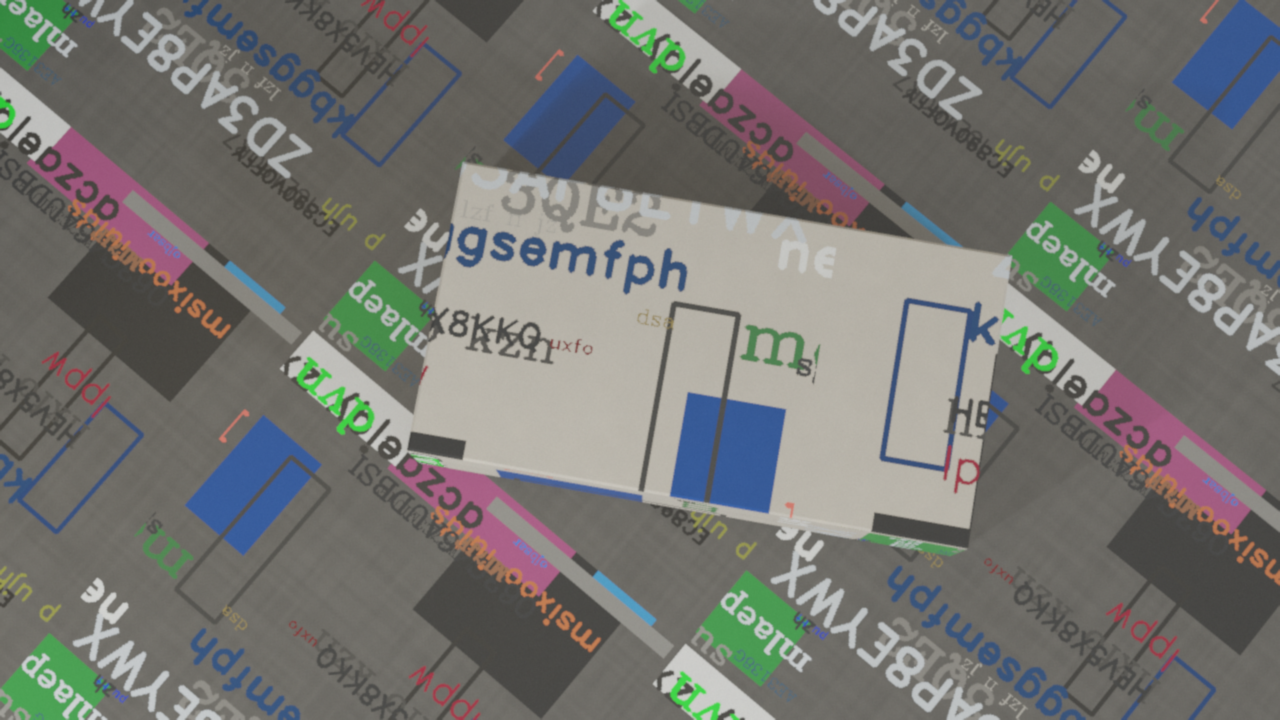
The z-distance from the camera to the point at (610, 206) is 63 cm.
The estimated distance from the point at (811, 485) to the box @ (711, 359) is 5 cm.
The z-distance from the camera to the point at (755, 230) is 63 cm.
